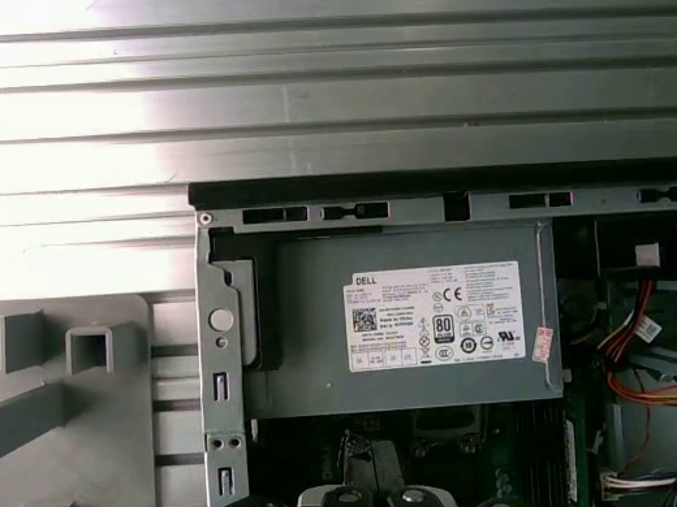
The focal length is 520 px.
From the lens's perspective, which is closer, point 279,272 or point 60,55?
point 279,272

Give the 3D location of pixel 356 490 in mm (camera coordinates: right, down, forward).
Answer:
(4, 53, 113)

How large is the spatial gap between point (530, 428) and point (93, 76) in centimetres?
40.8

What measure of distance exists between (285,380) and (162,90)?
0.865ft

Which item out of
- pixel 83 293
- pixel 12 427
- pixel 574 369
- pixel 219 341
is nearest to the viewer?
pixel 219 341

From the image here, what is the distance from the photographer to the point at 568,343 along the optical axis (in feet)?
1.165

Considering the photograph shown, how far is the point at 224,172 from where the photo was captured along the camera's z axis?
38.2 centimetres

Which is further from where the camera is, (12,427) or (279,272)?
(12,427)

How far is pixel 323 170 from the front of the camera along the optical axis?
1.257ft

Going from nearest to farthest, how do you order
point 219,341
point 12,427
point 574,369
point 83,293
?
1. point 219,341
2. point 12,427
3. point 574,369
4. point 83,293

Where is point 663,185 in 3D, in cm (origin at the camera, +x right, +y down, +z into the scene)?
(13.9, -2.9, 21.8)

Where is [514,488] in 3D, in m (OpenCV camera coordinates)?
(0.124, 0.165, 0.357)

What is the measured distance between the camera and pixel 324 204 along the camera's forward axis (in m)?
0.214

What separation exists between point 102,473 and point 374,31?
1.250 feet

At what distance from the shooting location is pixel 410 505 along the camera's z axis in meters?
0.108

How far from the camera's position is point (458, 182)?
21.4cm

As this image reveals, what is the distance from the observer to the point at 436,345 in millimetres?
223

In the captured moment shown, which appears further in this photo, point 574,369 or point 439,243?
point 574,369

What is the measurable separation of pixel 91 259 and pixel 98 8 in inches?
7.42

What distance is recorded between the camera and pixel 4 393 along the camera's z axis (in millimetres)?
366

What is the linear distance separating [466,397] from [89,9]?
382mm

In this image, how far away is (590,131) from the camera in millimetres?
387

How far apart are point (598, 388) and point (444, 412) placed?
0.361 feet
